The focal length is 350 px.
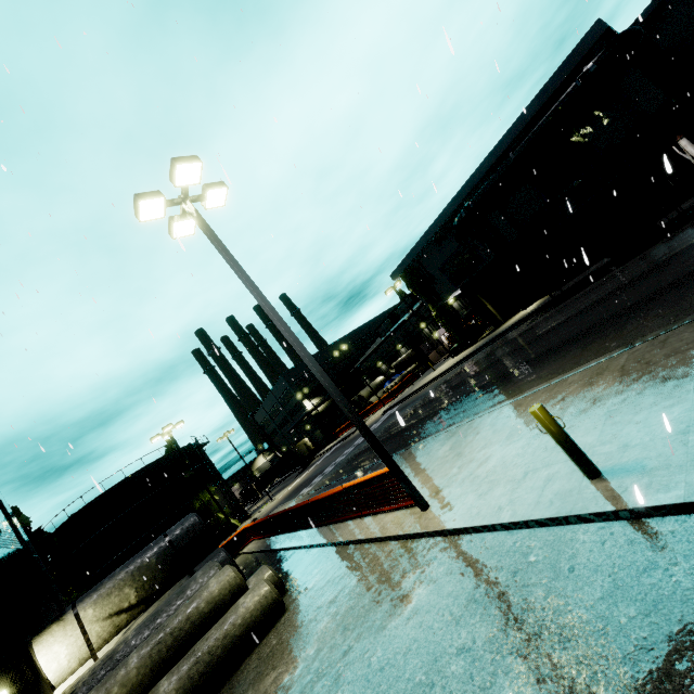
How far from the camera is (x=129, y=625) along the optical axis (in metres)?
11.6

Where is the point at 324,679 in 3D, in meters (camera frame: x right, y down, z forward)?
(-0.34, 5.14, 5.36)

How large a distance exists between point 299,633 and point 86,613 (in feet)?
29.9

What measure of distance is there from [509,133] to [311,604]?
28.4 m

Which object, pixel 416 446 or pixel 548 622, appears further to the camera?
pixel 416 446

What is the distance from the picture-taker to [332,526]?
12188mm

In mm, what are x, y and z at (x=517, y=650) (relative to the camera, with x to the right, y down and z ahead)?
(1756, 3117, 3568)

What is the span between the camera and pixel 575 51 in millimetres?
19875

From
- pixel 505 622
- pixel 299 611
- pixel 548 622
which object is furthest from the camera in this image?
pixel 299 611

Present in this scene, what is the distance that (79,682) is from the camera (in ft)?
28.8

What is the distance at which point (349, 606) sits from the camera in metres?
6.77

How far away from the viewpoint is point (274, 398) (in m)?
68.0

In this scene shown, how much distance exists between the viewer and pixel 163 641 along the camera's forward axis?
316 inches

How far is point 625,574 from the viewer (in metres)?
3.47

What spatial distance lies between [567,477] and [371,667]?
392 centimetres

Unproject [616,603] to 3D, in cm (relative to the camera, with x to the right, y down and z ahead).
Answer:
(255, 243, 328)

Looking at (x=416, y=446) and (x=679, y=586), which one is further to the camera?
(x=416, y=446)

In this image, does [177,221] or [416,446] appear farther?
[416,446]

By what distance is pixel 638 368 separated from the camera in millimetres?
6605

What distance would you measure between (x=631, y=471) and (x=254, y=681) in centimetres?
781

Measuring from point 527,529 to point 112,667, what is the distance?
10983 millimetres

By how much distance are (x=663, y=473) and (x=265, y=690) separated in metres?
7.37

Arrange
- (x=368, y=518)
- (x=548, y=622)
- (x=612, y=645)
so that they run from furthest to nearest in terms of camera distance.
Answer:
(x=368, y=518) > (x=548, y=622) > (x=612, y=645)
